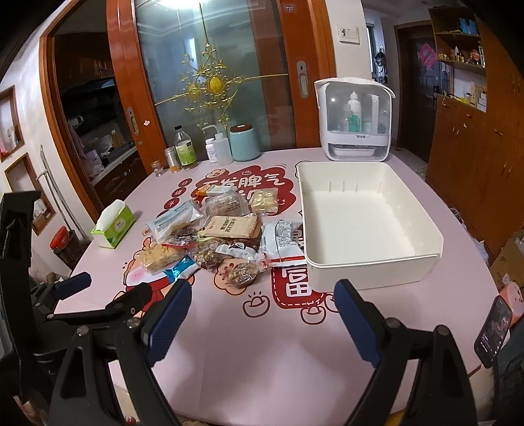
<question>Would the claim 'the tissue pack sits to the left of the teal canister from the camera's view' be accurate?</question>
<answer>yes</answer>
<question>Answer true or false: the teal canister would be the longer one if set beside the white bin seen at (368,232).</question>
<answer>false</answer>
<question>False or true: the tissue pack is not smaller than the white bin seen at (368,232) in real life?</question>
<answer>false</answer>
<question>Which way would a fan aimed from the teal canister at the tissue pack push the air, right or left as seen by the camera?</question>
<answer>left</answer>
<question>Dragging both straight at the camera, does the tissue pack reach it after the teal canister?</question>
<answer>no</answer>
